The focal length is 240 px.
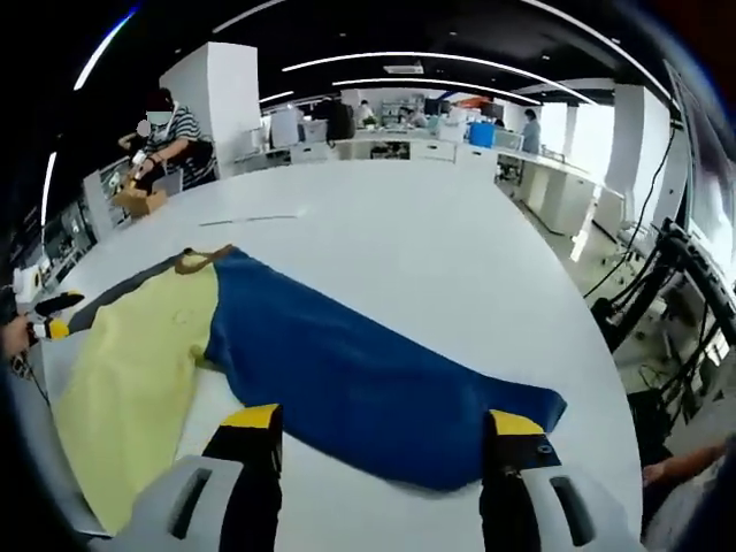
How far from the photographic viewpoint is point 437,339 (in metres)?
0.20

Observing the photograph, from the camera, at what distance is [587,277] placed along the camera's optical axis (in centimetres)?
157.3

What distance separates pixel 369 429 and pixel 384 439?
12 millimetres

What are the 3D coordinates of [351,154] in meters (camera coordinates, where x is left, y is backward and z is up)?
(0.304, -2.428, 1.639)

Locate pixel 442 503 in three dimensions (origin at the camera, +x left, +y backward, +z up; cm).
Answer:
(-3.6, -9.7, -11.5)

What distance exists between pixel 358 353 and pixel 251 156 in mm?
2820

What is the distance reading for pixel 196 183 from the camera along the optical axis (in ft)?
3.73

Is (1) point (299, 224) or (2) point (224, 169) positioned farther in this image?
(2) point (224, 169)

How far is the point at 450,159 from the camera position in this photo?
1.82 m

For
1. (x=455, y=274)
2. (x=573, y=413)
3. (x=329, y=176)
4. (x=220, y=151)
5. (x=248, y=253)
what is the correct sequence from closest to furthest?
(x=573, y=413) < (x=455, y=274) < (x=248, y=253) < (x=329, y=176) < (x=220, y=151)

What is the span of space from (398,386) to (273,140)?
8.686ft

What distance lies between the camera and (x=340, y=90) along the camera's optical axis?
424.4cm

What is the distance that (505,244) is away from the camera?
32.0cm

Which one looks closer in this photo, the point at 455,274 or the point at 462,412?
the point at 462,412

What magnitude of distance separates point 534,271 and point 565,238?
2647 mm

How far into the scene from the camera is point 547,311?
0.21m

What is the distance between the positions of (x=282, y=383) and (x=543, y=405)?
0.19m

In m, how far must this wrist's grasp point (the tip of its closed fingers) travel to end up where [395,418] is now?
0.02

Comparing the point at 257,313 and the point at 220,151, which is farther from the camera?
the point at 220,151

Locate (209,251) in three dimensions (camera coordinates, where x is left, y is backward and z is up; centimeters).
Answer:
(30.0, -35.5, 8.4)

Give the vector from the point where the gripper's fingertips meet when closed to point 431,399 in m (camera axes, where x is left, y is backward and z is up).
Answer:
(-0.024, -0.020, -0.011)

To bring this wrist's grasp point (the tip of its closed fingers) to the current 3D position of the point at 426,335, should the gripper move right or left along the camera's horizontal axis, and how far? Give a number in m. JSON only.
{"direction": "right", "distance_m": 0.030}

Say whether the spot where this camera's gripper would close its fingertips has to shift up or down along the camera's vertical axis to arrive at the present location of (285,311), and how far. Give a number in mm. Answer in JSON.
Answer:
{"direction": "up", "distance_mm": 42}

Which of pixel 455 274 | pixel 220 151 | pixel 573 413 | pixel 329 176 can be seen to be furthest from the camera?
pixel 220 151

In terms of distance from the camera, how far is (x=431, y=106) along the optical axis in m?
4.04

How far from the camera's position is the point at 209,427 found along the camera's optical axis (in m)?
0.14

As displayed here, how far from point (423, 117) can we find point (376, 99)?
122.8 cm
